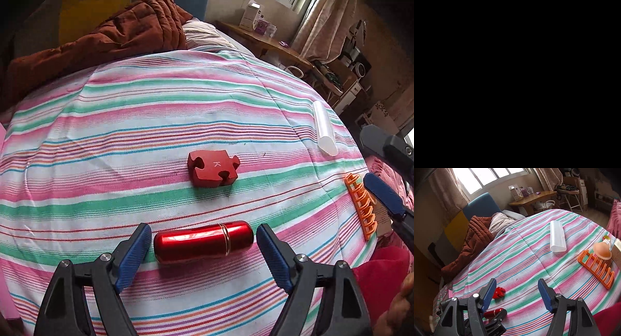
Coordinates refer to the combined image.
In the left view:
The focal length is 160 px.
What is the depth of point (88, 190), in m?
0.116
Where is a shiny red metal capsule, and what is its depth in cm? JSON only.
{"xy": [203, 244], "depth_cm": 10.0}
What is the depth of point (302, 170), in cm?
18.3
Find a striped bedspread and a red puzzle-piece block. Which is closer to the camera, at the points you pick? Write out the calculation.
Striped bedspread: at (128, 108), depth ≈ 16.6 cm
Red puzzle-piece block: at (213, 168), depth ≈ 13.9 cm
Compare the depths: 13.9 < 16.6
Answer: red puzzle-piece block
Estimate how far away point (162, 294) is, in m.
0.095
